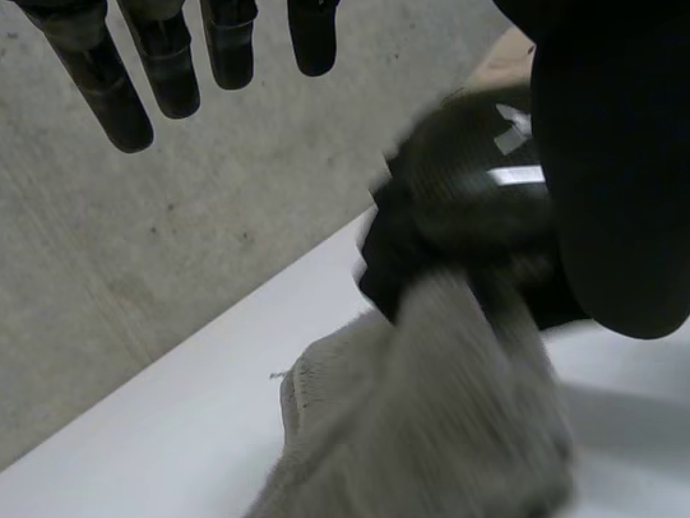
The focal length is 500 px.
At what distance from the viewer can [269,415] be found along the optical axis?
16.57 inches

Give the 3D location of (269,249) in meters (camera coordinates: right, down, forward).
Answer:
(-0.117, -0.015, 0.773)

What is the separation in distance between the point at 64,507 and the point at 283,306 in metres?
0.311

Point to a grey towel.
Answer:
(430, 453)

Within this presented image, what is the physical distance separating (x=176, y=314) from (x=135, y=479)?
0.295m

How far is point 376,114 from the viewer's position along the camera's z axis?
89.7cm

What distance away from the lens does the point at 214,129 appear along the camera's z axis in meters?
0.716

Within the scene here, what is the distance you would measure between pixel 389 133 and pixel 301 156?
0.649 feet

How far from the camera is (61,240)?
0.600 m

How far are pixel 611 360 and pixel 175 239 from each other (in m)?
0.553

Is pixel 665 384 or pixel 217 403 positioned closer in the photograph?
pixel 665 384

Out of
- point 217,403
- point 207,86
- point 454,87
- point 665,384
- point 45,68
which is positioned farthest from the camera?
point 454,87

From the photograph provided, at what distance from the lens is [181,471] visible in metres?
0.401

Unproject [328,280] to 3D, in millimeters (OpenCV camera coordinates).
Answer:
(-22, 27, 651)

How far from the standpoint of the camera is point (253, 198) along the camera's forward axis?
0.755 m

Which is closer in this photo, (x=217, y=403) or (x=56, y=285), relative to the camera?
(x=217, y=403)

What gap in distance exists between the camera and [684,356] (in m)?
0.294

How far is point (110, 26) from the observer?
0.626 metres
